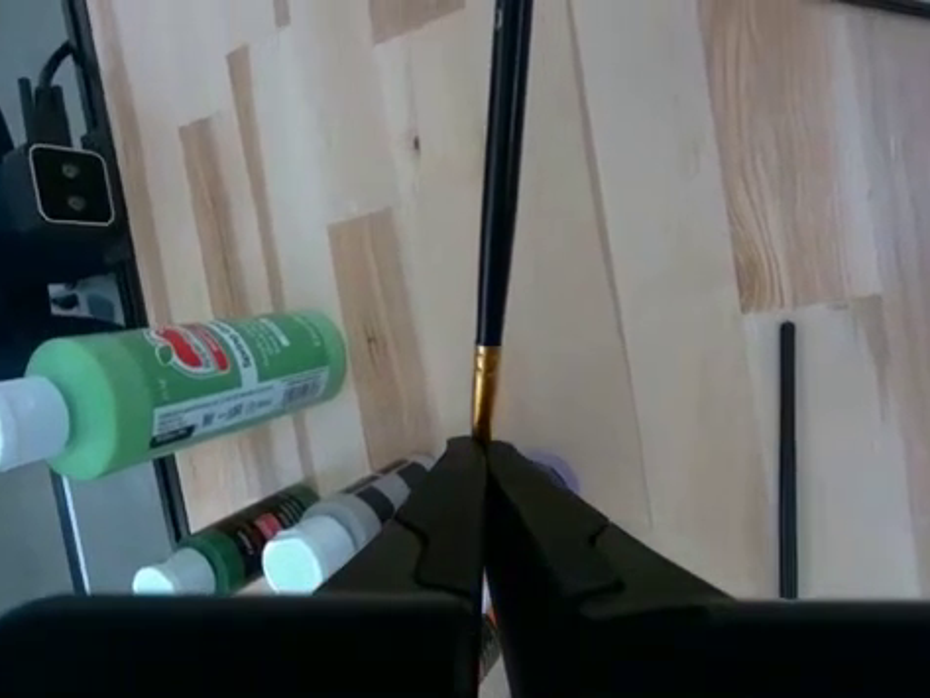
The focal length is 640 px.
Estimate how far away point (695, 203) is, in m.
0.24
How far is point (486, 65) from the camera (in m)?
0.27
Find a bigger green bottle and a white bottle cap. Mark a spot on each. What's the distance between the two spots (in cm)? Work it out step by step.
Bigger green bottle: at (122, 394), depth ≈ 20.9 cm
White bottle cap: at (10, 413), depth ≈ 18.8 cm
Offset across the image ≈ 2.4 cm
Depth offset = 20.9 - 18.8 = 2.1 cm
Total distance = √(offset across the image² + depth offset²) = √(2.4² + 2.1²) = 3.2 cm
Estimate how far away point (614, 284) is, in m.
0.26
